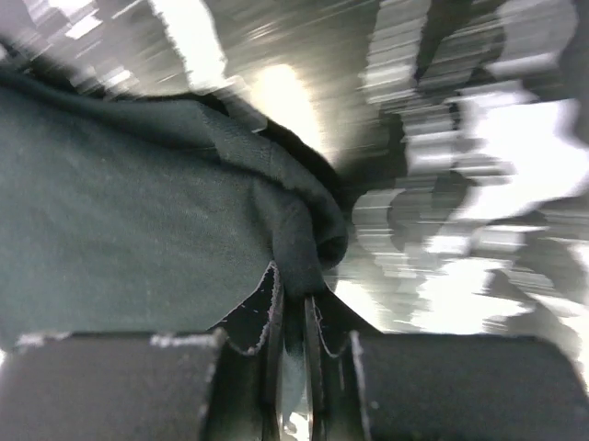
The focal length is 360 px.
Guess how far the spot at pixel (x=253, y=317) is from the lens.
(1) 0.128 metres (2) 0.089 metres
2
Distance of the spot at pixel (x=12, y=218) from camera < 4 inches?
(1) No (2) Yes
1
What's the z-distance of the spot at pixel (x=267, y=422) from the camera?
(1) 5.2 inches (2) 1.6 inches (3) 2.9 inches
3
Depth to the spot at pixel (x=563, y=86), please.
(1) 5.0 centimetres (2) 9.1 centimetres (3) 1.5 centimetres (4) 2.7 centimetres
2
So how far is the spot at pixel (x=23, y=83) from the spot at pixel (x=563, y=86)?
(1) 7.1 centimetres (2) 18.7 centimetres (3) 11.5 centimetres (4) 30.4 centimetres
2
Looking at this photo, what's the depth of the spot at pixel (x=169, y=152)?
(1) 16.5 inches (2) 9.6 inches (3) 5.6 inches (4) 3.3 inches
3
